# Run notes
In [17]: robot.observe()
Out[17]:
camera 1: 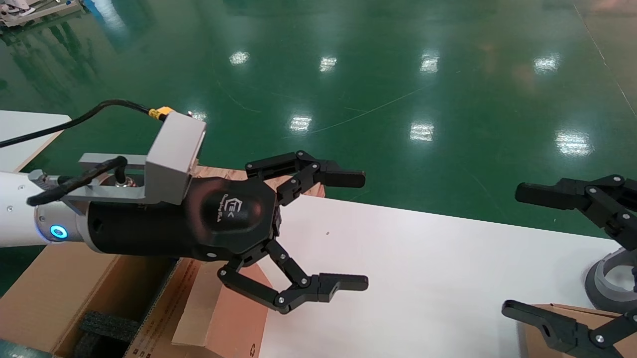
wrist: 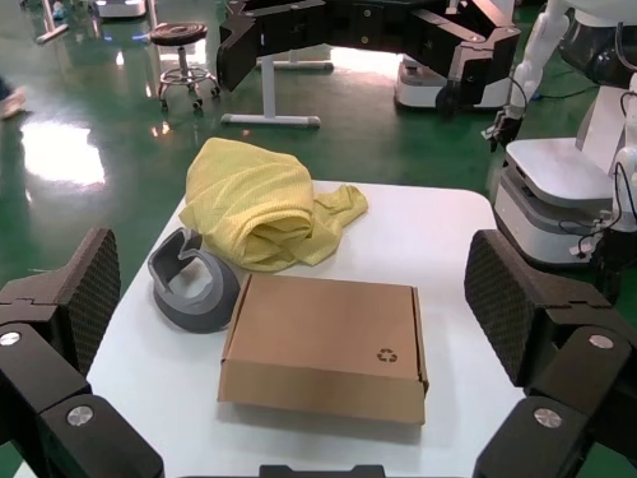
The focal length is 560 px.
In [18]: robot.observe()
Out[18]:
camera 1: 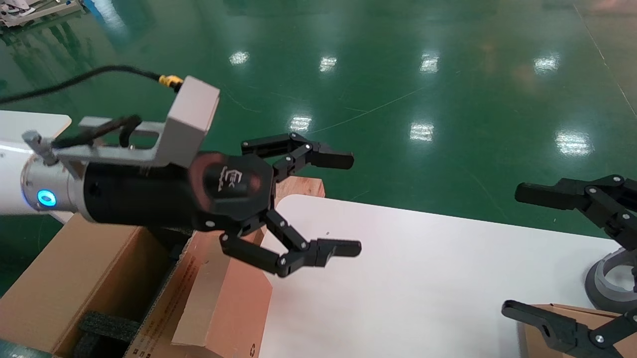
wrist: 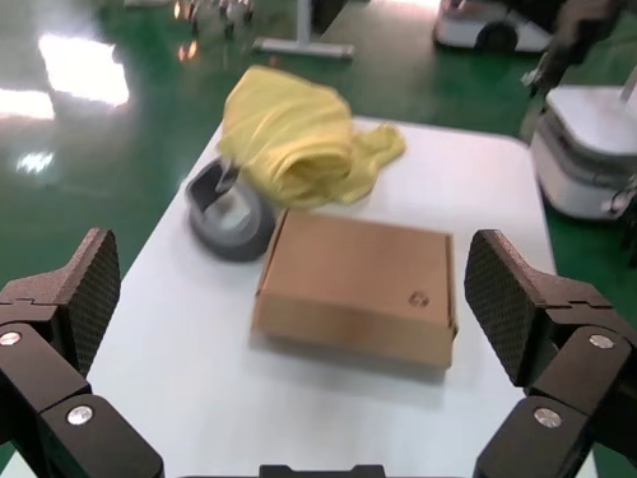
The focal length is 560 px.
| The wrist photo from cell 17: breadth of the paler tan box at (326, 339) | 9.1 inches |
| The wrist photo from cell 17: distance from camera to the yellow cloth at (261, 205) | 37.0 inches |
